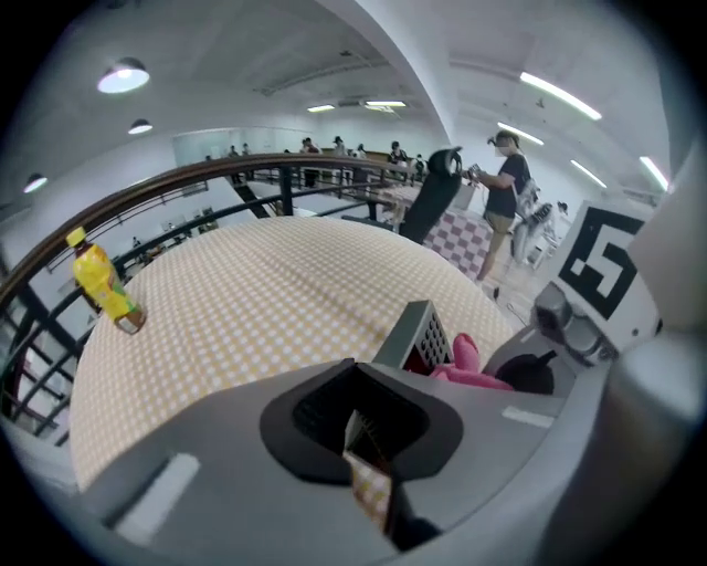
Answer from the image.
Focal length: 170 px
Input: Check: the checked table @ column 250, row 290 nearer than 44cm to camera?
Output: Yes.
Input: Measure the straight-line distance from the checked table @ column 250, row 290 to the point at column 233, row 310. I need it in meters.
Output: Straight line: 0.057m.
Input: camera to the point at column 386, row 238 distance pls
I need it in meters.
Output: I'd estimate 0.552m.
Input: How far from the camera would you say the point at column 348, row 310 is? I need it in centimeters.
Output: It's 30.8cm away.
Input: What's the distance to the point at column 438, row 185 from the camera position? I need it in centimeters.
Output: That's 74.9cm.
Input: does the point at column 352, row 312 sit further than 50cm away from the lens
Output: No.
